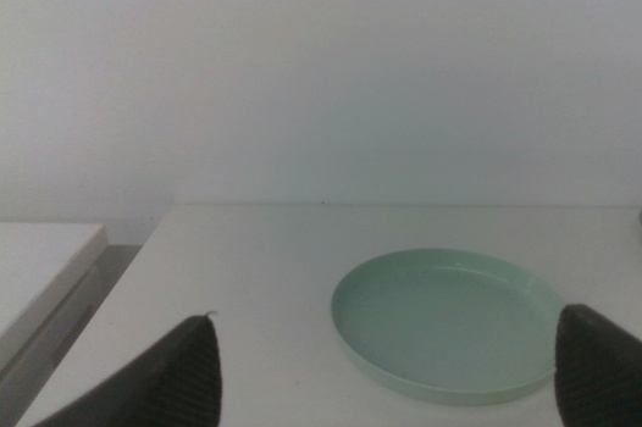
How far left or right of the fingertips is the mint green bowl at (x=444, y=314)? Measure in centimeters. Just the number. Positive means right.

+5.8

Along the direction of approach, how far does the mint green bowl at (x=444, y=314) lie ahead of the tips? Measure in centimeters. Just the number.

28.9

